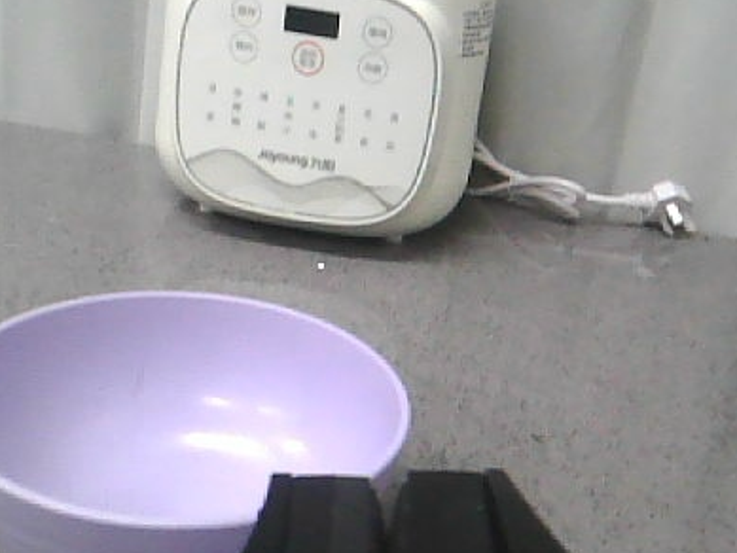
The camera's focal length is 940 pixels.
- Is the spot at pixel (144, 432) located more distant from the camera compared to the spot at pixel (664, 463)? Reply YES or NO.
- NO
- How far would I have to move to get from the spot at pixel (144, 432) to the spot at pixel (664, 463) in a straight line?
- 21.0 centimeters
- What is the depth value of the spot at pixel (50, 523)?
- 22.1 centimeters
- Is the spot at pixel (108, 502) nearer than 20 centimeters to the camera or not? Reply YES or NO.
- NO
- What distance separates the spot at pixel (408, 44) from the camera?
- 51.9 centimeters
